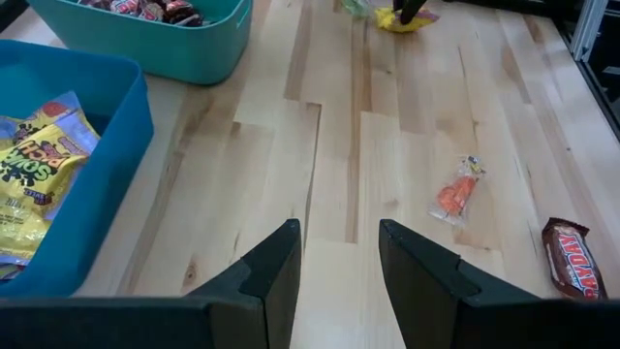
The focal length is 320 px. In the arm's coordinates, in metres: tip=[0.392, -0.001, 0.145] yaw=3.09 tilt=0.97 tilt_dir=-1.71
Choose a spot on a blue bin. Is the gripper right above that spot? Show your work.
Blue bin: pixel (44, 72)
Spot straight below the gripper: (301, 318)
Gap right in the picture ≈ -0.228 m
Gap up in the picture ≈ 0.177 m
Picture right, in the arm's axes = (cos(yaw), sin(yaw)) = (cos(3.09), sin(3.09)) = (-0.999, 0.052)
Picture up, in the arm's axes = (-sin(yaw), cos(yaw)) = (-0.052, -0.999)
Move = gap right × picture right + gap up × picture up = -0.228 × (-0.999, 0.052) + 0.177 × (-0.052, -0.999) = (0.219, -0.189) m
New position = tip + move = (0.392, -0.001) + (0.219, -0.189) = (0.611, -0.190) m
Length of the move = √(0.219² + (-0.189)²) = 0.289 m
Lined up (within 0.02 m)? 0.289 ≥ 0.02, so no
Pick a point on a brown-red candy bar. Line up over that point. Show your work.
Brown-red candy bar: pixel (575, 274)
Spot straight below the gripper: (301, 318)
Gap right in the picture ≈ 0.219 m
Gap up in the picture ≈ 0.031 m
Picture right, in the arm's axes = (cos(yaw), sin(yaw)) = (cos(3.09), sin(3.09)) = (-0.999, 0.052)
Picture up, in the arm's axes = (-sin(yaw), cos(yaw)) = (-0.052, -0.999)
Move = gap right × picture right + gap up × picture up = 0.219 × (-0.999, 0.052) + 0.031 × (-0.052, -0.999) = (-0.220, -0.020) m
New position = tip + move = (0.392, -0.001) + (-0.220, -0.020) = (0.172, -0.021) m
Length of the move = √((-0.220)² + (-0.020)²) = 0.221 m
Lined up already (within 0.02 m)? 0.221 ≥ 0.02, so no
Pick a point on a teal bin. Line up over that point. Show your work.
Teal bin: pixel (192, 54)
Spot straight below the gripper: (301, 318)
Gap right in the picture ≈ -0.112 m
Gap up in the picture ≈ 0.212 m
Picture right, in the arm's axes = (cos(yaw), sin(yaw)) = (cos(3.09), sin(3.09)) = (-0.999, 0.052)
Picture up, in the arm's axes = (-sin(yaw), cos(yaw)) = (-0.052, -0.999)
Move = gap right × picture right + gap up × picture up = -0.112 × (-0.999, 0.052) + 0.212 × (-0.052, -0.999) = (0.101, -0.218) m
New position = tip + move = (0.392, -0.001) + (0.101, -0.218) = (0.493, -0.219) m
Length of the move = √(0.101² + (-0.218)²) = 0.240 m
Lined up already (within 0.02 m)? 0.240 ≥ 0.02, so no
